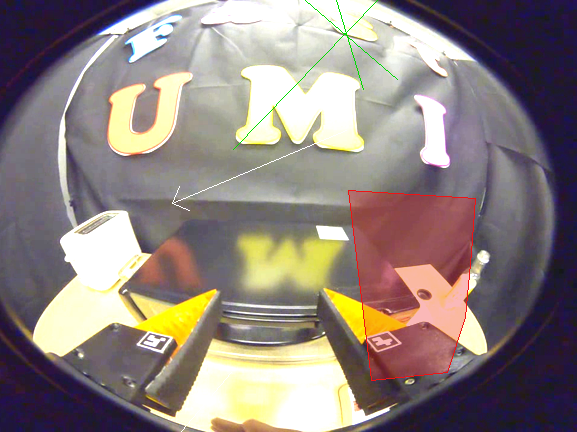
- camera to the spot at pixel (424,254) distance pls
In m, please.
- 0.638 metres
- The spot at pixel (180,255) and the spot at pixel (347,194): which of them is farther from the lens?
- the spot at pixel (347,194)
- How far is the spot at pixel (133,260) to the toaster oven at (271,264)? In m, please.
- 0.332 metres
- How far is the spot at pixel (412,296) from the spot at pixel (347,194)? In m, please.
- 0.398 metres
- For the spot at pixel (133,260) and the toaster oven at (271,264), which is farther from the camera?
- the spot at pixel (133,260)
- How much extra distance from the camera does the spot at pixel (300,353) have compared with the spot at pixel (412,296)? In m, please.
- 0.045 metres
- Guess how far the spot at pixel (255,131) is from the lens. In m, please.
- 0.452 metres
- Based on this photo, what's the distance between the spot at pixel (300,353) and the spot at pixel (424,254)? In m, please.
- 0.693 metres
